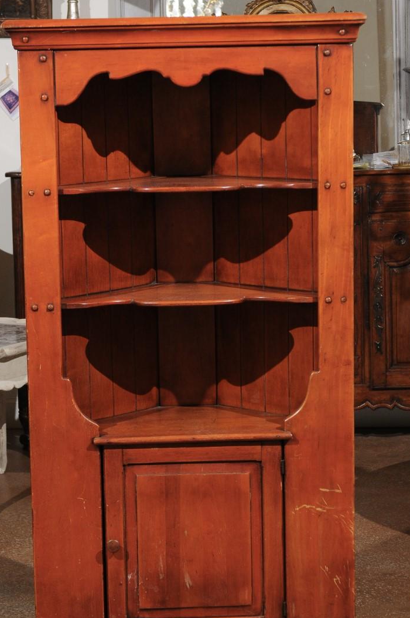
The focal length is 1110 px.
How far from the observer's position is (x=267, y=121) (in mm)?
2997

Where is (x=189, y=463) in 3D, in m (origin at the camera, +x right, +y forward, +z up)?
(-0.04, 2.83, -0.40)

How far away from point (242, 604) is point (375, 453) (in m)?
2.50

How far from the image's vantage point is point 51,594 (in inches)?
111

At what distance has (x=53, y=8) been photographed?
18.3 ft

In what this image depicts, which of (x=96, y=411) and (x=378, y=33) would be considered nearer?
(x=96, y=411)

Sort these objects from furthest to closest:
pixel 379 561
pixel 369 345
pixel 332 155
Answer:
pixel 369 345 → pixel 379 561 → pixel 332 155

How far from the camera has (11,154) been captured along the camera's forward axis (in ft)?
18.6

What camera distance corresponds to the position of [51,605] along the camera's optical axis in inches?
111

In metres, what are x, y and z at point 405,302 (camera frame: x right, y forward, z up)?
(0.94, 5.20, 0.03)

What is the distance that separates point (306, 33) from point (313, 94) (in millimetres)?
146

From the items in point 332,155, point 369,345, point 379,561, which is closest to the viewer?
point 332,155

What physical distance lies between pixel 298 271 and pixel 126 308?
52 centimetres

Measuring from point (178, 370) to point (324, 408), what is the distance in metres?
0.55

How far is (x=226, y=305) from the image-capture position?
319 cm

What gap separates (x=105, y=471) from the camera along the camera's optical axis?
2812 mm

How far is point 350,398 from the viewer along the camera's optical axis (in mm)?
2816

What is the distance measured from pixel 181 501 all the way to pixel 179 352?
52 cm

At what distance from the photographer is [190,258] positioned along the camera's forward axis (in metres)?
3.17

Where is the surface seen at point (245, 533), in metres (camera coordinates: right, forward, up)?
(0.10, 2.83, -0.58)

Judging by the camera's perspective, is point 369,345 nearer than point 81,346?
No

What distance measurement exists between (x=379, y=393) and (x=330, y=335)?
2535 millimetres

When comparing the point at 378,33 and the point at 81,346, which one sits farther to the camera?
the point at 378,33
